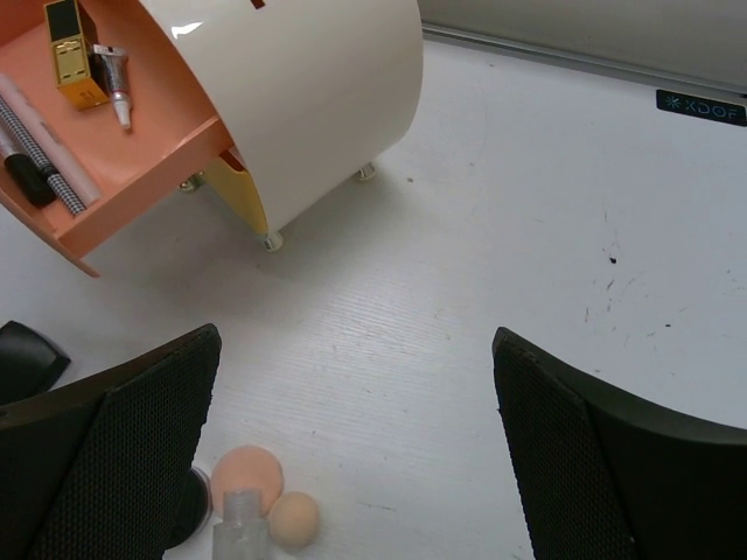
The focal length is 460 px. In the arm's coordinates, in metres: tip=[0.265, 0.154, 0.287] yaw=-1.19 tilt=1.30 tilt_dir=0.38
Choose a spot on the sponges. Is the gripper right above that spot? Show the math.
Sponges: at (248, 473)
Going straight down, the gripper lands at: (361, 431)
Gap right in the image ≈ -0.093 m
Gap up in the image ≈ -0.035 m
Image right, in the arm's axes = (cos(yaw), sin(yaw)) = (cos(-1.19), sin(-1.19)) = (0.372, -0.928)
Image up, in the arm's axes = (-sin(yaw), cos(yaw)) = (0.928, 0.372)
Move = gap right × image right + gap up × image up = -0.093 × (0.372, -0.928) + (-0.035) × (0.928, 0.372) = (-0.067, 0.073) m
Goal = tip + move = (0.265, 0.154) + (-0.067, 0.073) = (0.198, 0.227) m
Distance to move = √((-0.067)² + 0.073²) = 0.099 m
Lined up (within 0.02 m)? 0.099 ≥ 0.02, so no
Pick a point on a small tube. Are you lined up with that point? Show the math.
Small tube: at (113, 76)
Going straight down, the gripper lands at: (361, 431)
Gap right in the image ≈ -0.168 m
Gap up in the image ≈ 0.204 m
Image right, in the arm's axes = (cos(yaw), sin(yaw)) = (cos(-1.19), sin(-1.19)) = (0.372, -0.928)
Image up, in the arm's axes = (-sin(yaw), cos(yaw)) = (0.928, 0.372)
Move = gap right × image right + gap up × image up = -0.168 × (0.372, -0.928) + 0.204 × (0.928, 0.372) = (0.127, 0.232) m
Goal = tip + move = (0.265, 0.154) + (0.127, 0.232) = (0.392, 0.386) m
Distance to move = √(0.127² + 0.232²) = 0.264 m
Lined up (within 0.02 m)? 0.264 ≥ 0.02, so no
